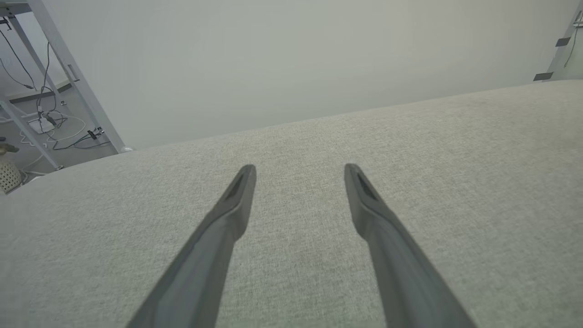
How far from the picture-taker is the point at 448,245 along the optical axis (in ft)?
0.47

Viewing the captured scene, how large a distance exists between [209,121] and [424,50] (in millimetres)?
549

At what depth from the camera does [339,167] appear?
8.63 inches

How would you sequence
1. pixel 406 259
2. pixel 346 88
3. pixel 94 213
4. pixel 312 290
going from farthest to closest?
pixel 346 88, pixel 94 213, pixel 312 290, pixel 406 259

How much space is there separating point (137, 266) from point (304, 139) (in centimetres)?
20.4

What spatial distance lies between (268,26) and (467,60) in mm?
501

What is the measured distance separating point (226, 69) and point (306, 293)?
1.569ft

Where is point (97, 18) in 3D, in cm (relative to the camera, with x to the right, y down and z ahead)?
(-37.7, -26.5, 40.6)

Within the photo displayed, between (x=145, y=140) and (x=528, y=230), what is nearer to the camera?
(x=528, y=230)

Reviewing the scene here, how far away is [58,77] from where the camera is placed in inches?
81.59

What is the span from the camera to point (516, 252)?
0.13 metres

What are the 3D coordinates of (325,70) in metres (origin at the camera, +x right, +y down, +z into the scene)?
(0.079, -0.200, 0.515)

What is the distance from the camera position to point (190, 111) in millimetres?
537

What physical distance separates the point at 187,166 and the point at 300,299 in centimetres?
19.2

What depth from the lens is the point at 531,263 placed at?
0.13m

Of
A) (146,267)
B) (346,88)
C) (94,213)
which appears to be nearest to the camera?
(146,267)

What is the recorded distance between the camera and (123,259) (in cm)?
16.2

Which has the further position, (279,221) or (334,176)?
(334,176)

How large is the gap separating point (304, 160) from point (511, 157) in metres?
0.20

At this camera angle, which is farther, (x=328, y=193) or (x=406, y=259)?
(x=328, y=193)

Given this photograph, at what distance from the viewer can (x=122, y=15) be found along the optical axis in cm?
40.9

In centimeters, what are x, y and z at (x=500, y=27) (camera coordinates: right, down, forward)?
(49.6, -30.7, 50.1)

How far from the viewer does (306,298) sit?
0.13m
